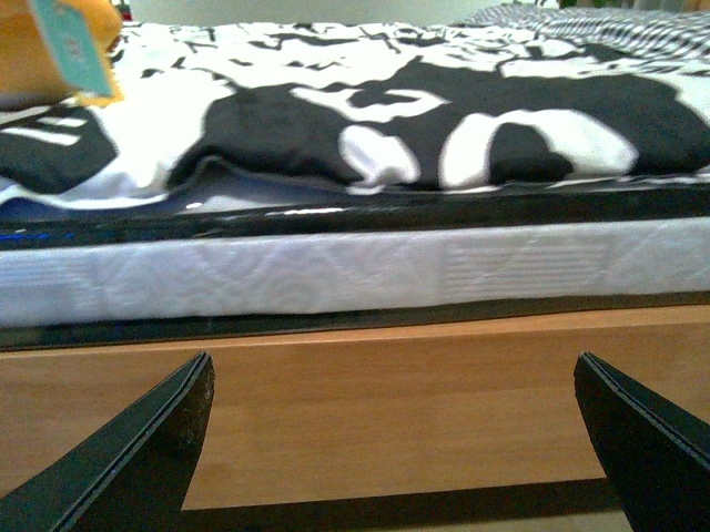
| the spot at pixel (354, 325) distance from lens | 0.28 metres |
| the spot at pixel (401, 298) distance from lens | 0.28 metres |
| the spot at pixel (211, 205) distance from lens | 0.25 metres |
| the spot at pixel (395, 155) distance from lens | 0.26 metres |
